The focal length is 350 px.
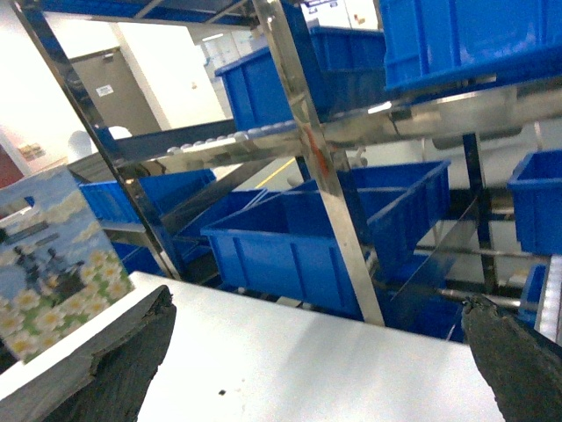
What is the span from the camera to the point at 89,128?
827 mm

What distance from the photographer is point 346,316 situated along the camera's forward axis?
72.9 cm

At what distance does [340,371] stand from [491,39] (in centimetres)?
46.6

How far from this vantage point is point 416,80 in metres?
0.336

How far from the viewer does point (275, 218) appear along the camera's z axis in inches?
44.43

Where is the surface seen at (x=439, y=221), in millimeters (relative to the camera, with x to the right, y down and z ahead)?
(471, 5, 1084)

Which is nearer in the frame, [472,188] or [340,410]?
[340,410]

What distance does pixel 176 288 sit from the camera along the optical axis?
3.215 ft

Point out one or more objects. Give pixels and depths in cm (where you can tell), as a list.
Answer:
- flower bag (54, 265)
- table (290, 360): 59.1 cm

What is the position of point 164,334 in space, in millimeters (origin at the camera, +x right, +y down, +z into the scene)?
(-32, 30, 92)

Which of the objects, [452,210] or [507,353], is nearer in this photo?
[507,353]

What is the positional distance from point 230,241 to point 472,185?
28.71 inches

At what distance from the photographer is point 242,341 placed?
677 mm

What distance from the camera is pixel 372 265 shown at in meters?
0.544

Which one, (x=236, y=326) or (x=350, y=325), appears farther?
(x=236, y=326)

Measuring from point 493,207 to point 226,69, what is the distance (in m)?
0.869

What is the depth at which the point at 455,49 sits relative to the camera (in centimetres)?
31.2
